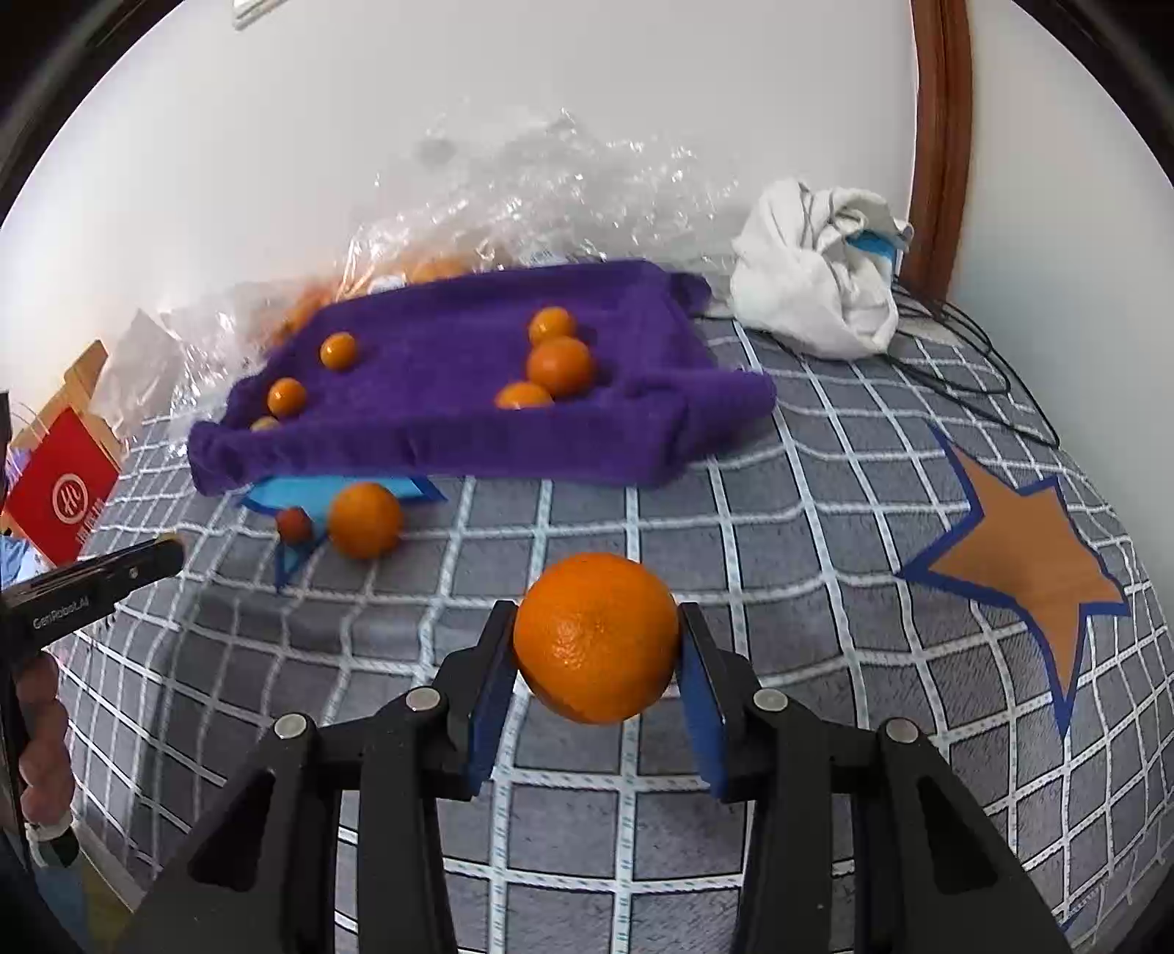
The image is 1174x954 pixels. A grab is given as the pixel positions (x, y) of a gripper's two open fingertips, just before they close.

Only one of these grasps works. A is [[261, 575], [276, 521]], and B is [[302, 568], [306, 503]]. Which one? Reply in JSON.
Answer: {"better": "B", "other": "misses"}

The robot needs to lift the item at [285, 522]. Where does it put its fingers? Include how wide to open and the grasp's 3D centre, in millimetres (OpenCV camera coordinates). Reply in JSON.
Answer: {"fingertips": [[298, 572], [304, 502]], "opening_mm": 57, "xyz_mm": [-169, 20, 220]}

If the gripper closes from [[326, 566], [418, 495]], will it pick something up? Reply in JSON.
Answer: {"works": true}

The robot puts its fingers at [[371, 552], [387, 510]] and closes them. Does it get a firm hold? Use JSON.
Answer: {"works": false, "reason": "too_narrow"}

